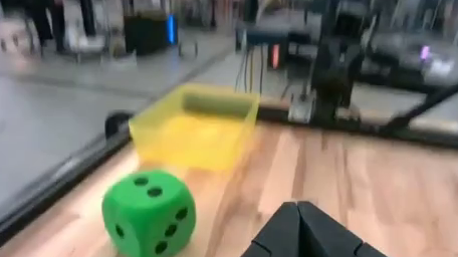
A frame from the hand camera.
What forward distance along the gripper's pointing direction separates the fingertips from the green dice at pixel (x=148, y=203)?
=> roughly 0.208 m
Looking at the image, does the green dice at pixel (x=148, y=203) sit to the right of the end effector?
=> no
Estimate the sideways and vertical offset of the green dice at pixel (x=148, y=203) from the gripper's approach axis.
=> left 0.137 m, down 0.108 m
